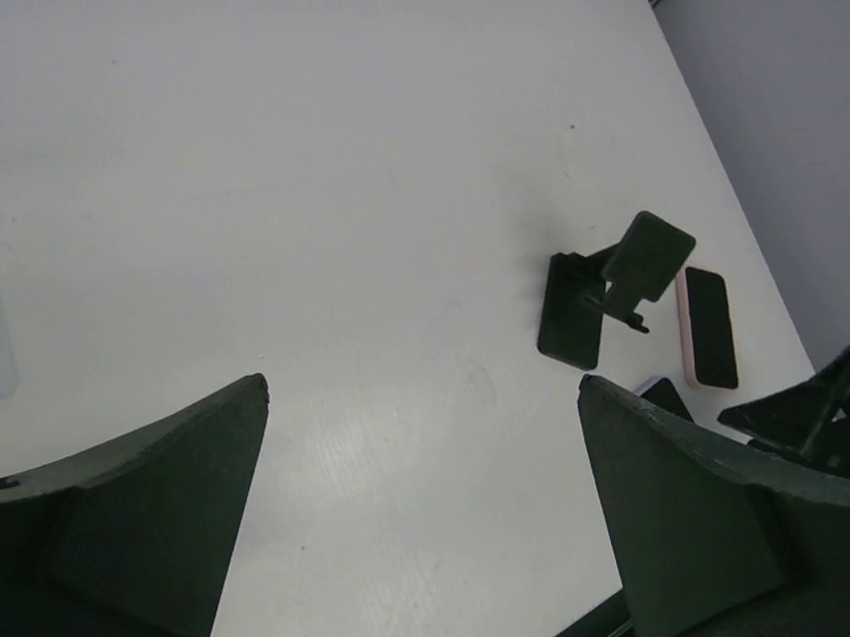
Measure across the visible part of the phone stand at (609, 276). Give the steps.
Actual span ≈ 16.2 cm
Opposite edges: (564, 361), (645, 211)
Apparent span = √((645 − 564)² + (361 − 211)²) = 170 px
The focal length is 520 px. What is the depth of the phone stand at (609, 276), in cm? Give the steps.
Depth = focal length × actual span ÷ apparent span = 520 × 16.2 ÷ 170 = 49.6 cm
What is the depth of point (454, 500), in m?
0.440
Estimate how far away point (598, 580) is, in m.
0.478
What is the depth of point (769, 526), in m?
0.067
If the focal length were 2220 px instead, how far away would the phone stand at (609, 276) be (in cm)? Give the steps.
Depth = focal length × actual span ÷ apparent span = 2220 × 16.2 ÷ 170 = 211.6 cm
